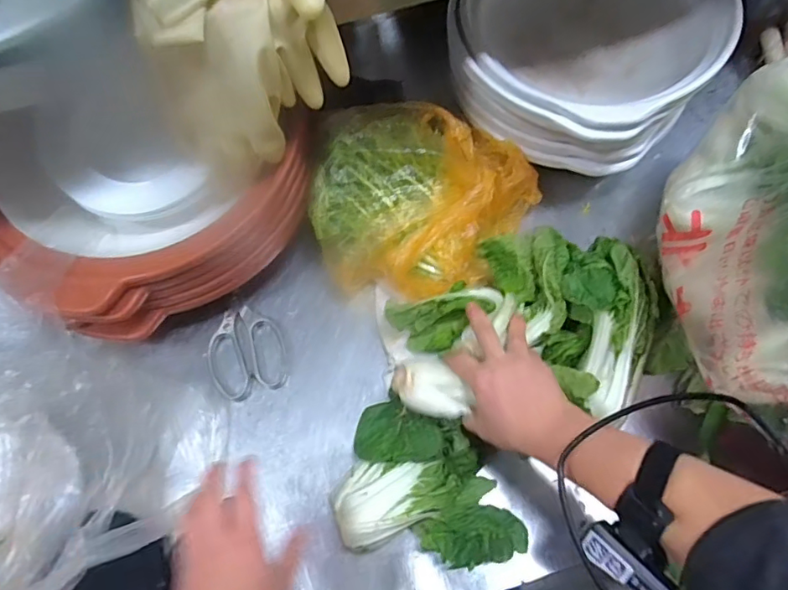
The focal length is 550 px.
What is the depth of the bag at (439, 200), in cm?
65.0
